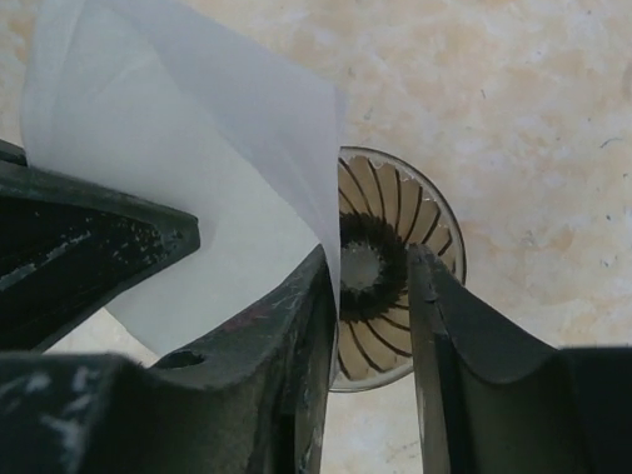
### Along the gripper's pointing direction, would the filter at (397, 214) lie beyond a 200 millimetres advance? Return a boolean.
false

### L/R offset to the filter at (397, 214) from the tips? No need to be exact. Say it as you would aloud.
right by nine millimetres

